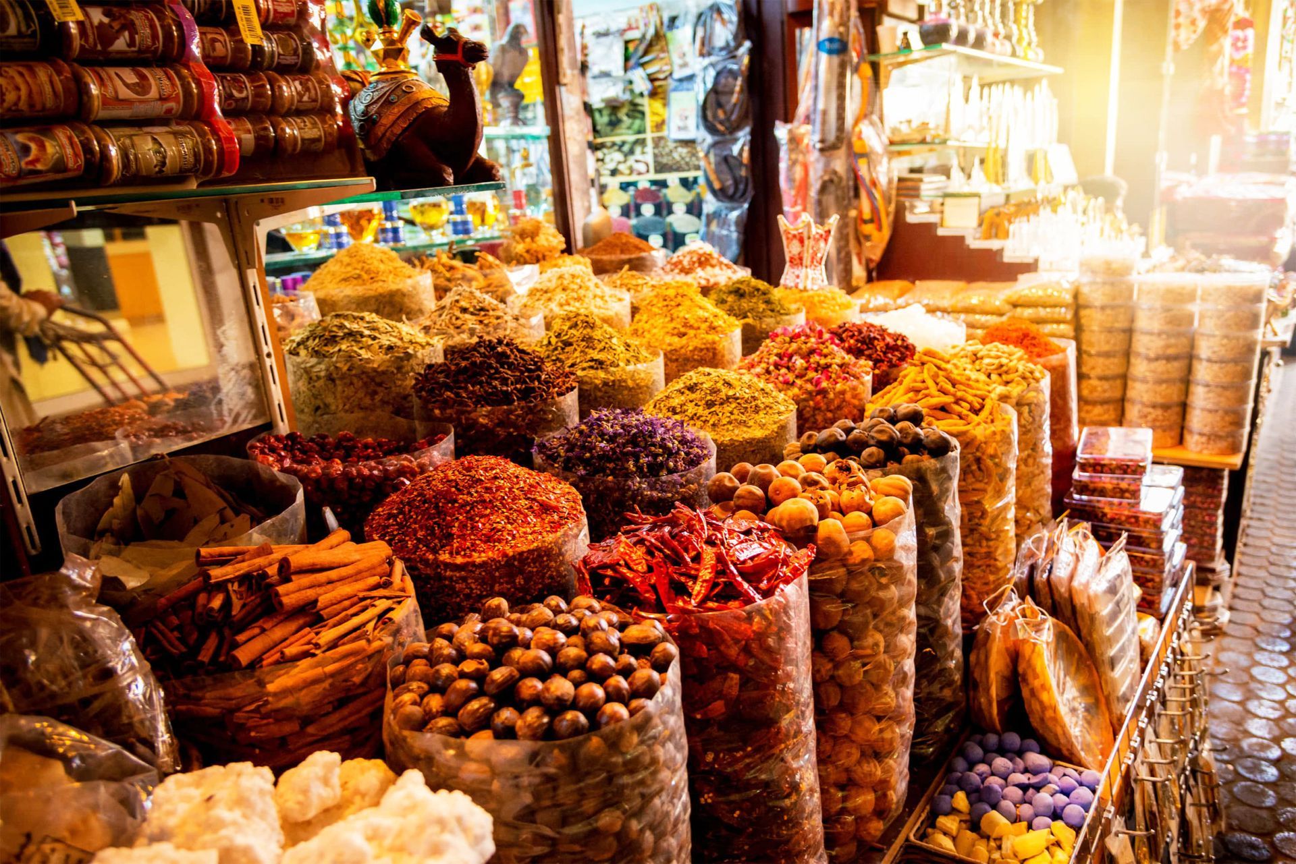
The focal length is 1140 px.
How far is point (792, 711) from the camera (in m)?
0.921
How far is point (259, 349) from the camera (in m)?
1.246
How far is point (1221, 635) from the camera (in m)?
2.327
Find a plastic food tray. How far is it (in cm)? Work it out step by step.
Pixel: (1115, 450)
Edge pixels: (1076, 450), (1151, 450)
Size in pixels = 1151 − 1076 = 75 px
True size ≈ 12.3 cm
Distance from the camera = focal length × true size ÷ size in pixels = 1140 × 12.3 ÷ 75 = 187.0 cm
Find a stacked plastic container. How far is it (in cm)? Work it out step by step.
Pixel: (1133, 506)
Edge pixels: (1098, 426), (1169, 603)
Size in pixels = √((1169 − 1098)² + (603 − 426)²) = 191 px
True size ≈ 30.2 cm
Distance from the camera = focal length × true size ÷ size in pixels = 1140 × 30.2 ÷ 191 = 180.3 cm
